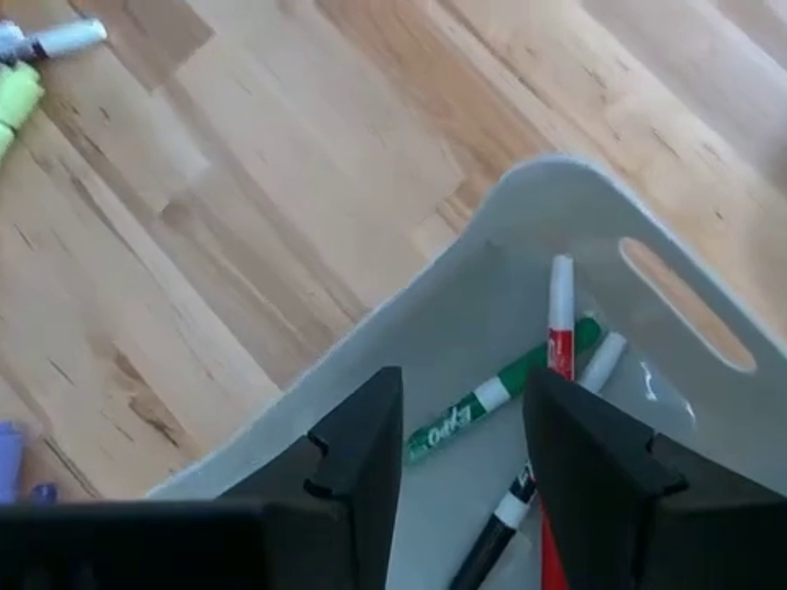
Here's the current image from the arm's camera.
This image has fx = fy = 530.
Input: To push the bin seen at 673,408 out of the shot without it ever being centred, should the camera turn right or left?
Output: Left
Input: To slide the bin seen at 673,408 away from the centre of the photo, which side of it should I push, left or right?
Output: Left
